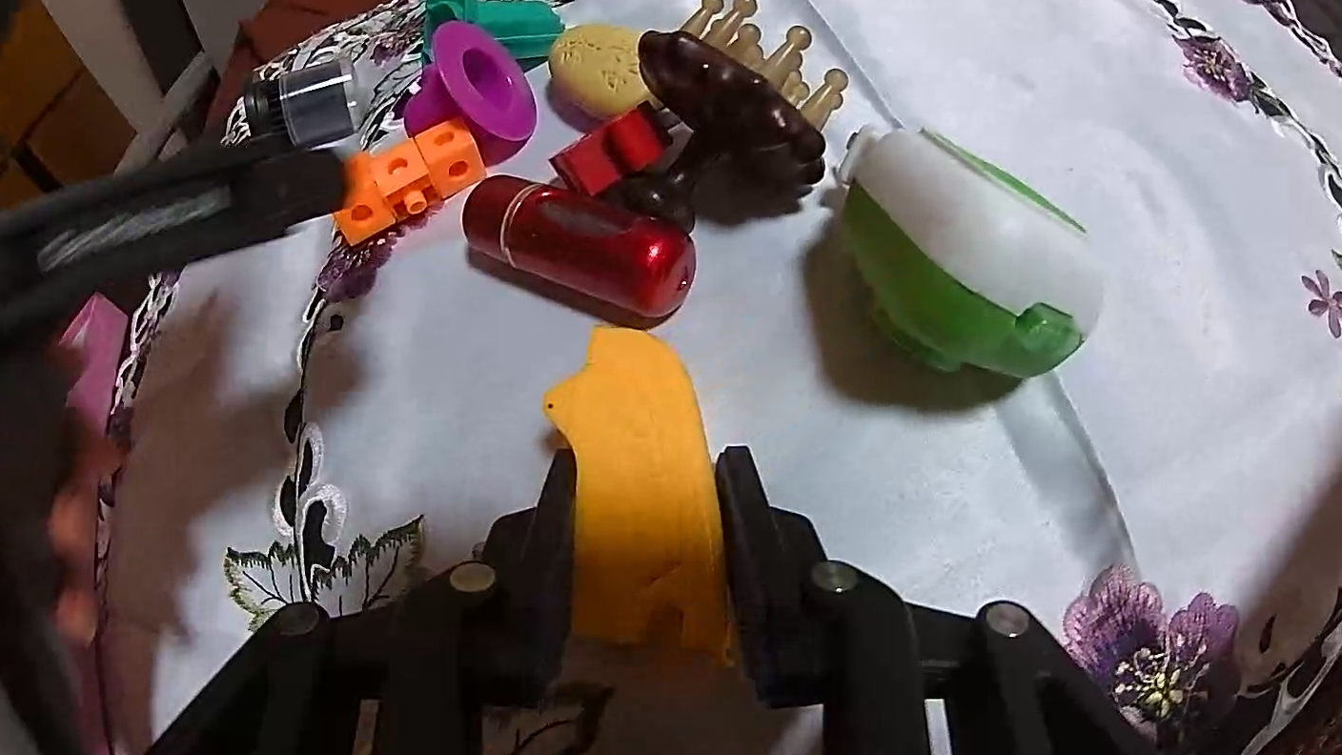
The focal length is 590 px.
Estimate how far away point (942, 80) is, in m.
0.193
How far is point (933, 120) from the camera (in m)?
0.181
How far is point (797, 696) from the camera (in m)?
0.063
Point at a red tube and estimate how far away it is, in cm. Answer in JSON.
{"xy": [606, 253], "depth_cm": 14.7}
